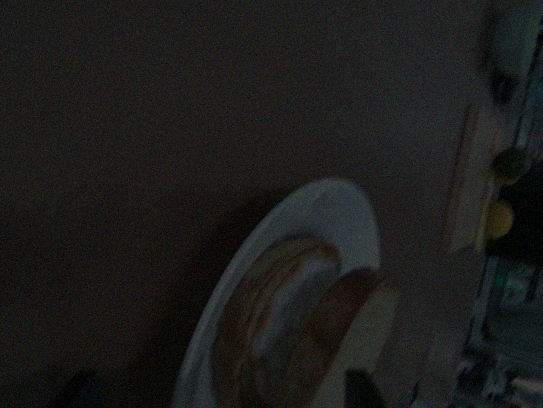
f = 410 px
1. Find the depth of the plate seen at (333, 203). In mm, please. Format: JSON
{"answer_mm": 256}
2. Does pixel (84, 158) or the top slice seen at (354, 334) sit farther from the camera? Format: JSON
{"answer": "top slice seen at (354, 334)"}
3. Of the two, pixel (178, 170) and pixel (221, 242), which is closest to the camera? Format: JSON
{"answer": "pixel (178, 170)"}
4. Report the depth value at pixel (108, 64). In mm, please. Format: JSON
{"answer_mm": 145}
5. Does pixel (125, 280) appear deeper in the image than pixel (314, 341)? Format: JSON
{"answer": false}
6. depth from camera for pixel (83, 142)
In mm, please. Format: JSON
{"answer_mm": 143}
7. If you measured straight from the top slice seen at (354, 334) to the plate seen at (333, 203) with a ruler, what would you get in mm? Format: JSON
{"answer_mm": 83}
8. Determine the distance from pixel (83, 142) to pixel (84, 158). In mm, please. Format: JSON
{"answer_mm": 6}
